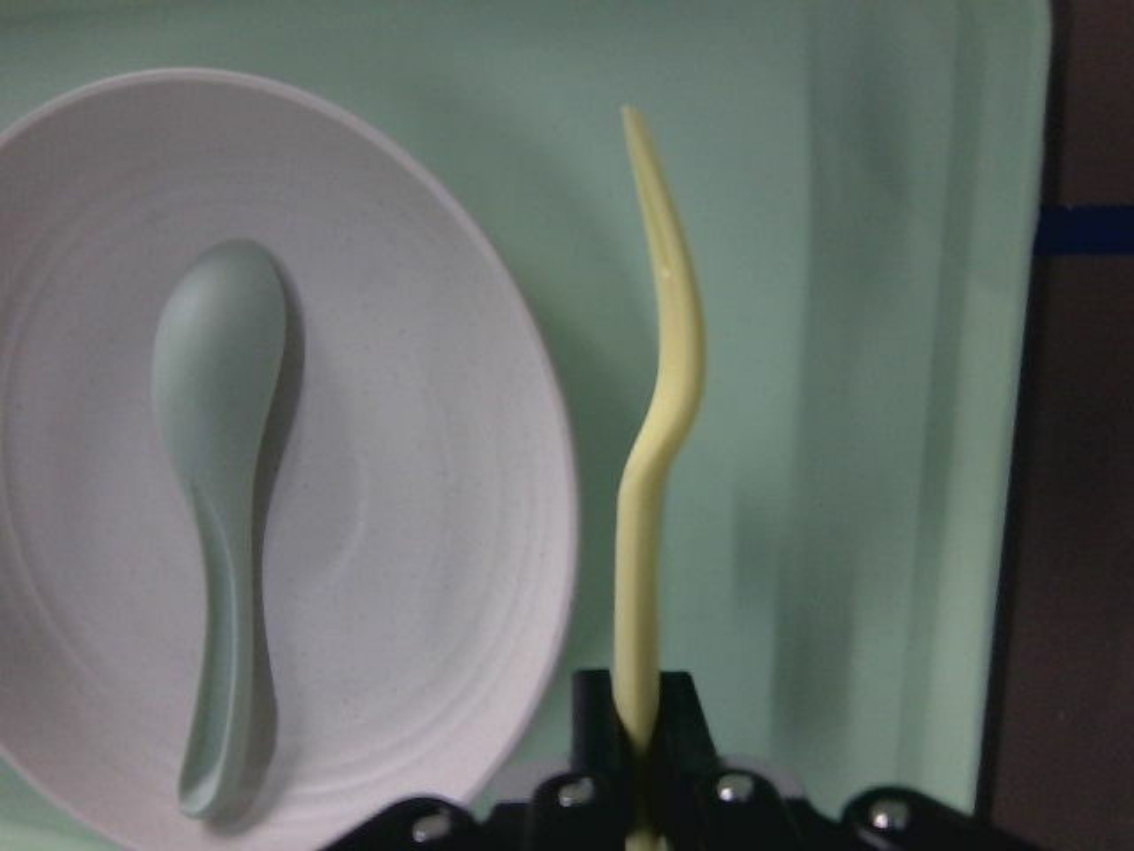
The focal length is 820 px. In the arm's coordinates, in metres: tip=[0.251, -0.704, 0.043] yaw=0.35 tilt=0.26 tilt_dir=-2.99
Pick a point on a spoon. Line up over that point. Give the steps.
Spoon: pixel (222, 534)
Where the gripper would land: (663, 658)
Gap right in the image ≈ -0.110 m
Gap up in the image ≈ 0.031 m
Image right, in the arm's axes = (cos(yaw), sin(yaw)) = (cos(0.35), sin(0.35)) = (0.939, 0.343)
Image up, in the arm's axes = (-sin(yaw), cos(yaw)) = (-0.343, 0.939)
Move = gap right · image right + gap up · image up = -0.110 · (0.939, 0.343) + 0.031 · (-0.343, 0.939) = (-0.114, -0.009) m
New position = tip + move = (0.251, -0.704) + (-0.114, -0.009) = (0.137, -0.713) m
Length of the move = √((-0.114)² + (-0.009)²) = 0.114 m
Lined up to begin with (within 0.02 m)? 0.114 ≥ 0.02, so no
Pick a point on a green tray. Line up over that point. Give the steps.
Green tray: pixel (851, 355)
Where the gripper would land: (663, 658)
Gap right in the image ≈ 0.043 m
Gap up in the image ≈ 0.072 m
Image right, in the arm's axes = (cos(yaw), sin(yaw)) = (cos(0.35), sin(0.35)) = (0.939, 0.343)
Image up, in the arm's axes = (-sin(yaw), cos(yaw)) = (-0.343, 0.939)
Move = gap right · image right + gap up · image up = 0.043 · (0.939, 0.343) + 0.072 · (-0.343, 0.939) = (0.016, 0.082) m
New position = tip + move = (0.251, -0.704) + (0.016, 0.082) = (0.267, -0.622) m
Length of the move = √(0.016² + 0.082²) = 0.084 m
Lined up to begin with (within 0.02 m)? 0.084 ≥ 0.02, so no
